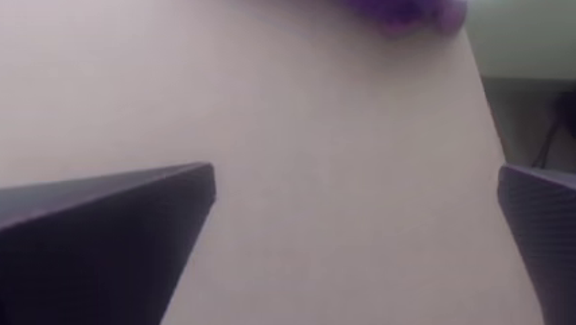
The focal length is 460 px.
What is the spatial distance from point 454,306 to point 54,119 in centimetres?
33.4

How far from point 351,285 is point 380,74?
18.2 centimetres

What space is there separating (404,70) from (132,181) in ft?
1.15

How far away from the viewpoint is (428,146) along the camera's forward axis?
37.2 cm

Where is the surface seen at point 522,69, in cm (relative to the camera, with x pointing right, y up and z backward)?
(73.2, 27.1, -129.3)

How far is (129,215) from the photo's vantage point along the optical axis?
0.08m

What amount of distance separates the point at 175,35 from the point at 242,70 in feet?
0.22

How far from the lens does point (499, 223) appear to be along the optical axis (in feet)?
1.16

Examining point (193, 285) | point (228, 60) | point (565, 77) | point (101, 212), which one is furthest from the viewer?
point (565, 77)

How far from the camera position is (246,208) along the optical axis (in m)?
0.33

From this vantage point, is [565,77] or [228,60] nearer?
[228,60]

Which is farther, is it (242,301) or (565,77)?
(565,77)

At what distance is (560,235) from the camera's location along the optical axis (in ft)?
0.26

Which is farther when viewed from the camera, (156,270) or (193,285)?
(193,285)

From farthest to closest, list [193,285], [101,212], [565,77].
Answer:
[565,77], [193,285], [101,212]

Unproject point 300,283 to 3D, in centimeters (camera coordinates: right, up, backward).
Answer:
(0.7, -8.5, -31.8)

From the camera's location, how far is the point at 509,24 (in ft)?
3.58

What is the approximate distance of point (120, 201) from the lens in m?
0.07

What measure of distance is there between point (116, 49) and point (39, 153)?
109 mm

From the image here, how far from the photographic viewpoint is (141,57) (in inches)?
14.30

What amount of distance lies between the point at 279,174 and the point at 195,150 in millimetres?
65

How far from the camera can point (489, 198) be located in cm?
36.0

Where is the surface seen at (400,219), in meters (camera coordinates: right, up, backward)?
(0.084, -0.045, -0.344)
